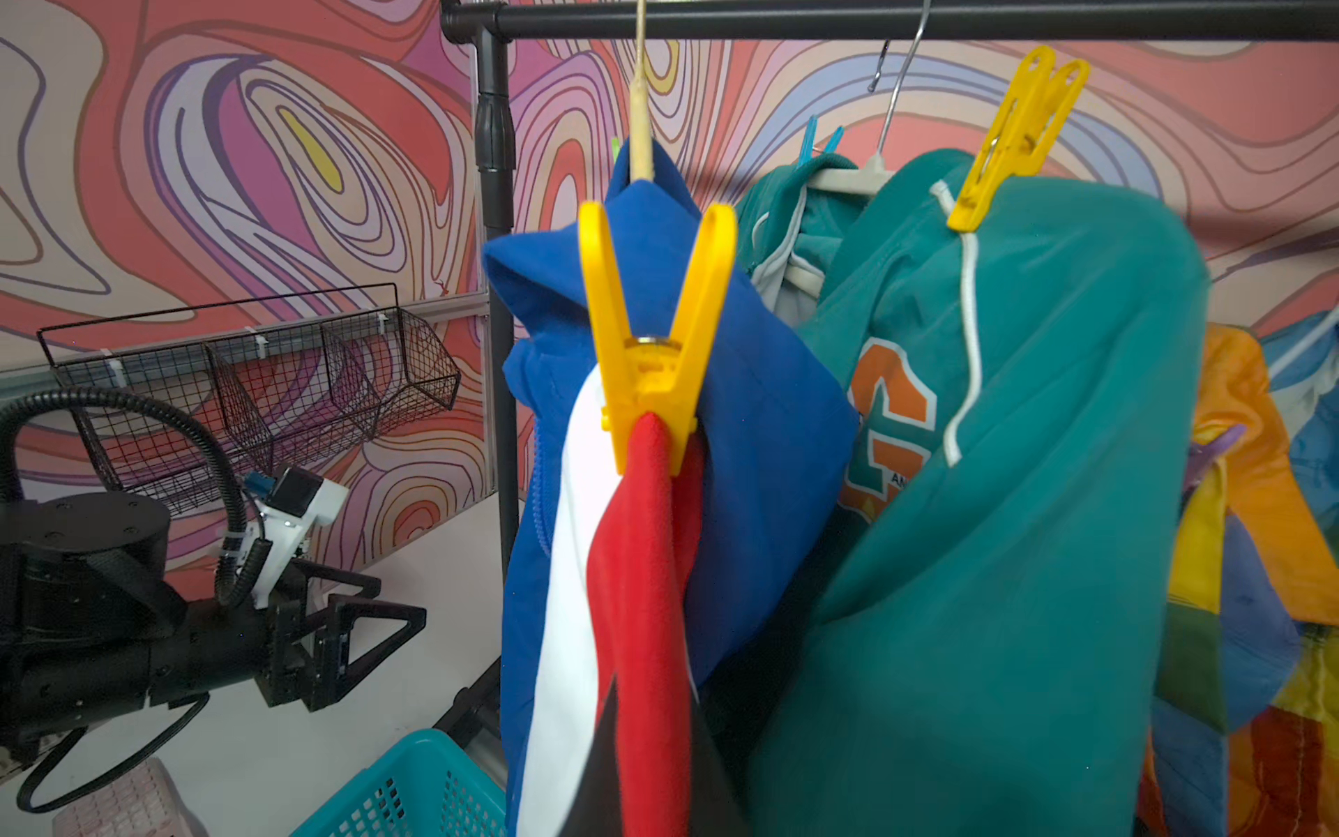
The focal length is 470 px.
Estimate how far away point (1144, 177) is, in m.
0.40
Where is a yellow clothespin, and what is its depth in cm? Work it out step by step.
Pixel: (1039, 100)
Endpoints: (990, 130), (1044, 158)
Size in the image = sqrt((1044 - 990)**2 + (158 - 130)**2) = 61 px
Physical size ~ 2.1 cm
Depth = focal length * physical size / size in the image = 470 * 2.1 / 61 = 16.2 cm
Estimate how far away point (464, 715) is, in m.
0.56
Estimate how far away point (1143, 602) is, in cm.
13.0
